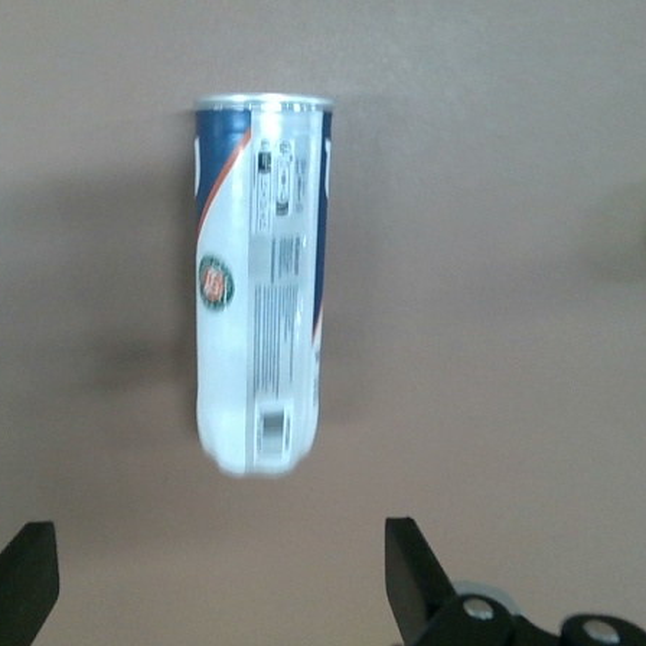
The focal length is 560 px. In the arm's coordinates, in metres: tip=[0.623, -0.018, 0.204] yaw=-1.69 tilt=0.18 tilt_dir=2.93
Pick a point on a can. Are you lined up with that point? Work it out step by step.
Can: pixel (263, 146)
Where the gripper would land: (240, 362)
Offset right in the image ~ 0.013 m
Offset up in the image ~ 0.109 m
Image right, in the arm's axes = (cos(yaw), sin(yaw)) = (cos(-1.69), sin(-1.69)) = (-0.119, -0.993)
Image up, in the arm's axes = (-sin(yaw), cos(yaw)) = (0.993, -0.119)
Move = offset right * image right + offset up * image up = 0.013 * (-0.119, -0.993) + 0.109 * (0.993, -0.119) = (0.107, -0.026) m
Target = tip + move = (0.623, -0.018) + (0.107, -0.026) = (0.730, -0.044) m
Distance to move = sqrt(0.107**2 + (-0.026)**2) = 0.110 m
Lined up (within 0.02 m)? 0.110 >= 0.02, so no
